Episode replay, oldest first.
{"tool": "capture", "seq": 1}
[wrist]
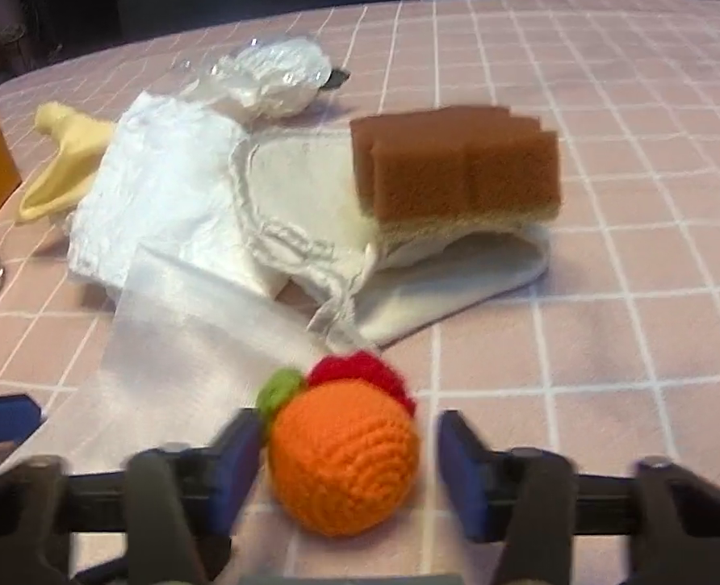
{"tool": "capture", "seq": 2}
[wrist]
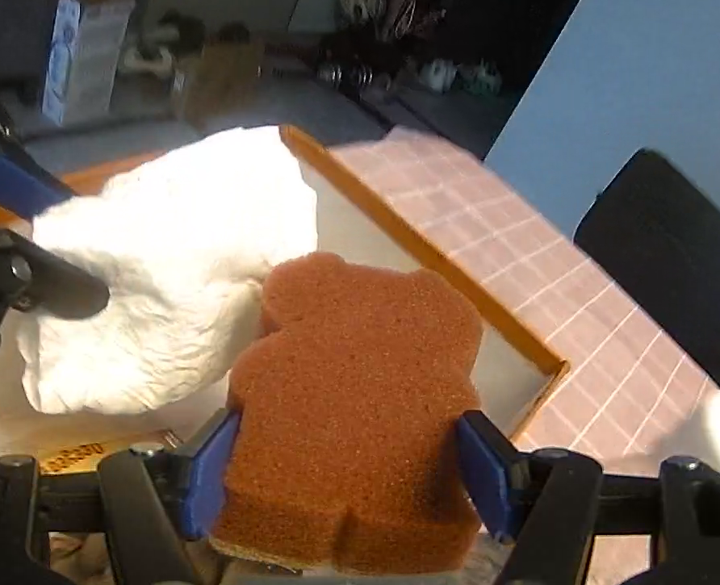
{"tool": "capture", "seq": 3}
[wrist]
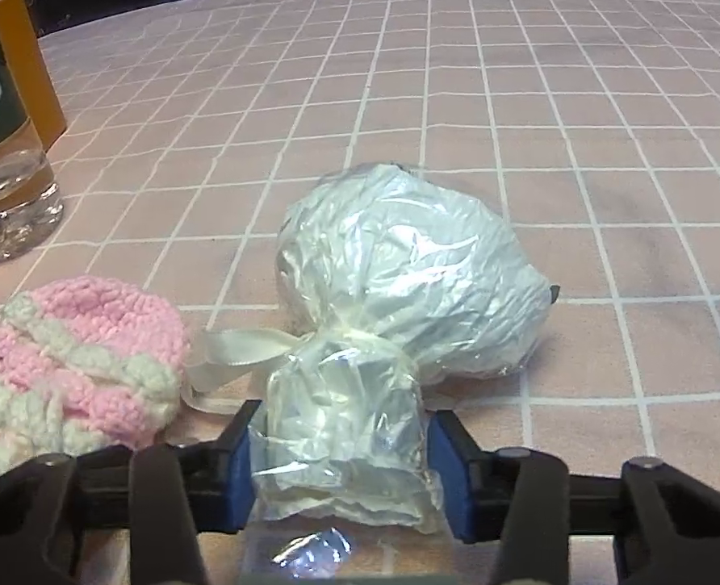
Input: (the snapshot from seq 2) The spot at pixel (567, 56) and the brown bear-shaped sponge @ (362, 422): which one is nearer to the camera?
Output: the brown bear-shaped sponge @ (362, 422)
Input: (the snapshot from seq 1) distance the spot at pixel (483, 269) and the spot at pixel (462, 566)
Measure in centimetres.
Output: around 11.6 centimetres
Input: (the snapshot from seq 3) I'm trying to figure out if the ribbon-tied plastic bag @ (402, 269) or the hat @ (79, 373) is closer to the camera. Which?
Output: the ribbon-tied plastic bag
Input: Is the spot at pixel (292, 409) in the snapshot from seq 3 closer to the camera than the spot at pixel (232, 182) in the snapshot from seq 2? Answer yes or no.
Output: yes
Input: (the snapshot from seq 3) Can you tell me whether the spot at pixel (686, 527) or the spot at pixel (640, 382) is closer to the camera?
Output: the spot at pixel (686, 527)
